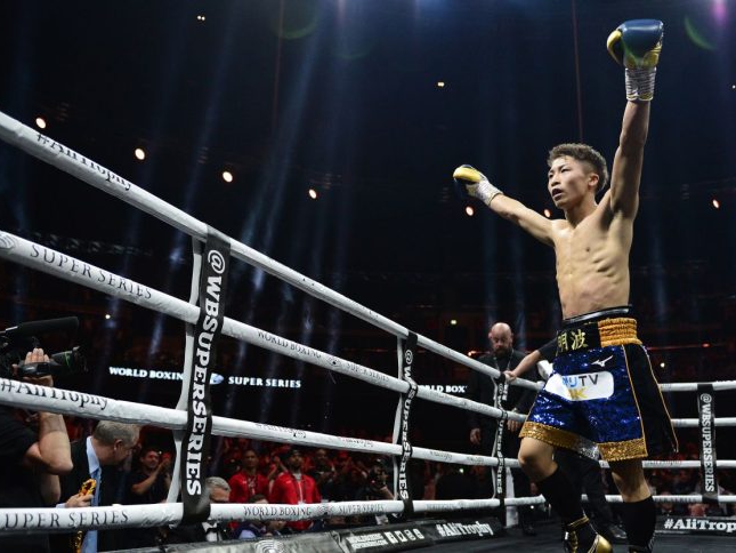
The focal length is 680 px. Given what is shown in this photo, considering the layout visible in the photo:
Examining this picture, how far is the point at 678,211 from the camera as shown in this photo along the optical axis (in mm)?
16756

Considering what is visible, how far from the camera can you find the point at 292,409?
1582 centimetres

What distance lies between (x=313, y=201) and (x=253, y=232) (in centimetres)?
164

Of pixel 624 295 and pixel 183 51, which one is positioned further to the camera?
pixel 183 51

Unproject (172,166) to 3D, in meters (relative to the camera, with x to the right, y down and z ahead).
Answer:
(-4.35, -2.46, 15.30)

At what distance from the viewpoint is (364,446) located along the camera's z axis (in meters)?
2.74

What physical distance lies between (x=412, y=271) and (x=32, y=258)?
673 inches

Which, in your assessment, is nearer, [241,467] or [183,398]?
[183,398]

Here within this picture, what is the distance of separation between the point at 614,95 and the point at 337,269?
792 centimetres

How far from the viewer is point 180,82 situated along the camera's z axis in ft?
45.6

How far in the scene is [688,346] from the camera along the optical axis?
1612 centimetres

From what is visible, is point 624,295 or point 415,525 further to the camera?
point 415,525

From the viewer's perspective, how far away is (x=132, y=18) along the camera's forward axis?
40.5 feet

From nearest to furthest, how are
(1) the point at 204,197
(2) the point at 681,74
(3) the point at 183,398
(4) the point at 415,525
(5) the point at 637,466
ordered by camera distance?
(3) the point at 183,398 → (5) the point at 637,466 → (4) the point at 415,525 → (2) the point at 681,74 → (1) the point at 204,197

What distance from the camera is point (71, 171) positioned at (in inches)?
65.4

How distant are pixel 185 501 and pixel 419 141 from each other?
47.8ft

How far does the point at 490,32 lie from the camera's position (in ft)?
38.9

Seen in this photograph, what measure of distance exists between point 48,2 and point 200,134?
4074 millimetres

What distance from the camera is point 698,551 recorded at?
318cm

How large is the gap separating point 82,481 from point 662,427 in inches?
104

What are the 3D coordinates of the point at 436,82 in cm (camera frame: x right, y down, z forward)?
(138, -388, 1362)

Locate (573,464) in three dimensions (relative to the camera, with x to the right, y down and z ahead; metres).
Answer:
(1.09, 1.00, 3.58)

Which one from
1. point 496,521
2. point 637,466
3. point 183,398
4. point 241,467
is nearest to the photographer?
point 183,398
